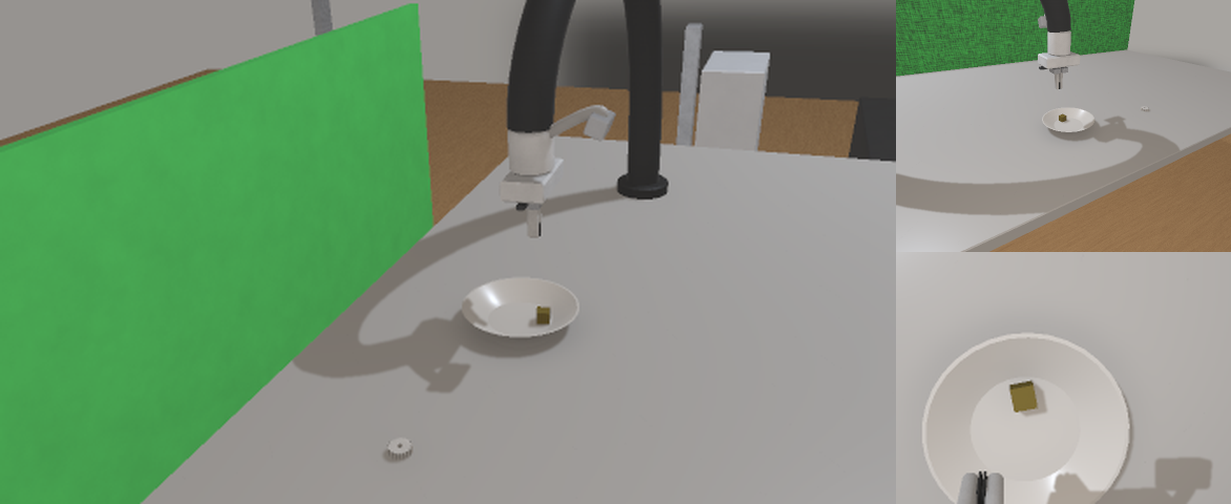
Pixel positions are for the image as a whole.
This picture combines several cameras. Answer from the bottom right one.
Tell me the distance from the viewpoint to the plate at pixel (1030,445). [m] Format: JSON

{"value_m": 0.266}

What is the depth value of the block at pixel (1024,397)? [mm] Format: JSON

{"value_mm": 241}

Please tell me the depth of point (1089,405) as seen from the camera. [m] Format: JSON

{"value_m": 0.261}

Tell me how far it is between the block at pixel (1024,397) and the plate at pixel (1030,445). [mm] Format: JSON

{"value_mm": 47}

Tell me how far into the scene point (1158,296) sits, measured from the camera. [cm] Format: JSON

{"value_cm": 26.4}

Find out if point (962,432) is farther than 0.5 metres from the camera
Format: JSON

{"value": false}

